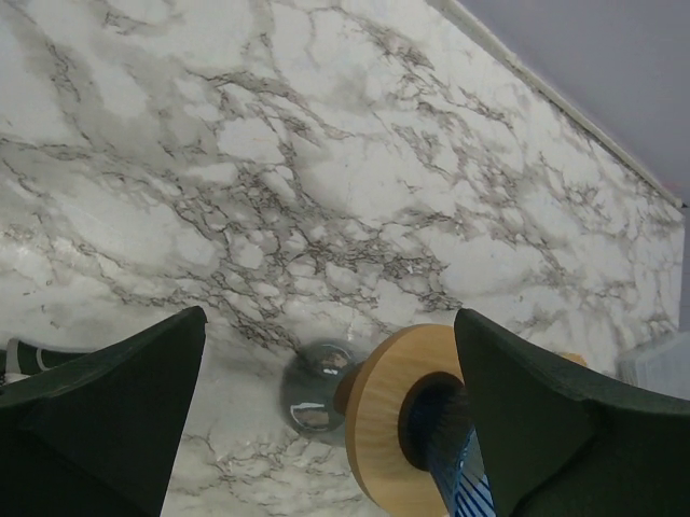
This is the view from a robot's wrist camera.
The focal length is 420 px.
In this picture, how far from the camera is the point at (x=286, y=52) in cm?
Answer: around 38.4 cm
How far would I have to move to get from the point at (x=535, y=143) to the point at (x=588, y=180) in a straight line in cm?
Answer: around 13.3 cm
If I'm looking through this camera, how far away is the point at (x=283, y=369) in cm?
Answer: around 36.4 cm
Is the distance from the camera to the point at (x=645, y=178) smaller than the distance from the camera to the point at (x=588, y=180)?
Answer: no
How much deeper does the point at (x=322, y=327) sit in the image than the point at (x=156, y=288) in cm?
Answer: around 7.1 cm
